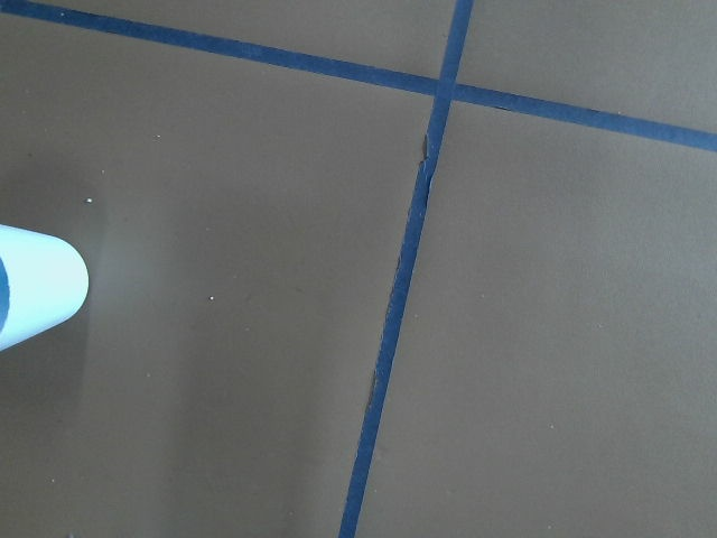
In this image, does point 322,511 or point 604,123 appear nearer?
point 604,123

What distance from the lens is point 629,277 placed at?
314mm

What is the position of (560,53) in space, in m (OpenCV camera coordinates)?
(0.120, -0.128, 0.310)

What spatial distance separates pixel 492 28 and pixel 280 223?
0.572 ft

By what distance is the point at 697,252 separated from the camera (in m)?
0.31

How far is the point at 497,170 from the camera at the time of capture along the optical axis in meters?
0.32

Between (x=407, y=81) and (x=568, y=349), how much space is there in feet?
0.63

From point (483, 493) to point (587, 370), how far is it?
10.1 cm

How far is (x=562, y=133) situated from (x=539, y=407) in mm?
168

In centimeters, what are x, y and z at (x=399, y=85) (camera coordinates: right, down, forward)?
(2.4, -11.1, 31.6)

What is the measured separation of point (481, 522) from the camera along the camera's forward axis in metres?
0.33

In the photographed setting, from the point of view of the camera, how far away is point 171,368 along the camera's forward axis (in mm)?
333

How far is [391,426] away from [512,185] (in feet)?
0.55

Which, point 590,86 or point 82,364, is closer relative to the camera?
point 590,86

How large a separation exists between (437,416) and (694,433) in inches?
6.19

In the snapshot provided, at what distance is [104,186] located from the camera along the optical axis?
0.33 m

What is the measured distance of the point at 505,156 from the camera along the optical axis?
1.033ft

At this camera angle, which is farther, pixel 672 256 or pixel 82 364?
pixel 82 364

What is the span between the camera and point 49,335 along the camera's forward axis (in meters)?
0.34

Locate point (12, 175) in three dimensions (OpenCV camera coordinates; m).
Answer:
(-0.224, -0.059, 0.333)

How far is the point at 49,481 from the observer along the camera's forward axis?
0.34 metres
